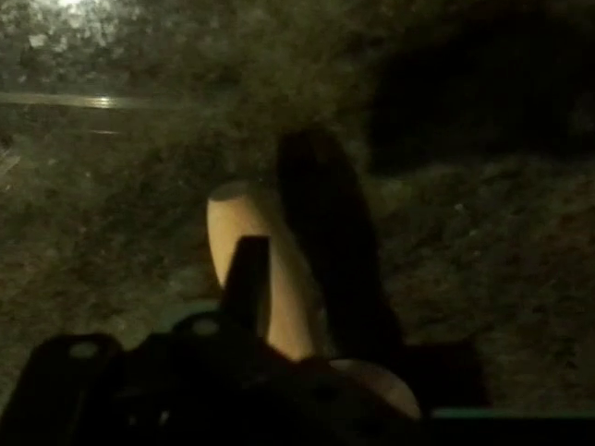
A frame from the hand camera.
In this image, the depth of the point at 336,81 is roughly 7.6 in.
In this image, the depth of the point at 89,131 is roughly 8.2 in.
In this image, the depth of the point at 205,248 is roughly 8.9 in.
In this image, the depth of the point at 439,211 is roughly 8.3 in.
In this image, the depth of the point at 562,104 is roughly 7.5 in.
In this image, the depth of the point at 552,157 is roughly 7.8 in.
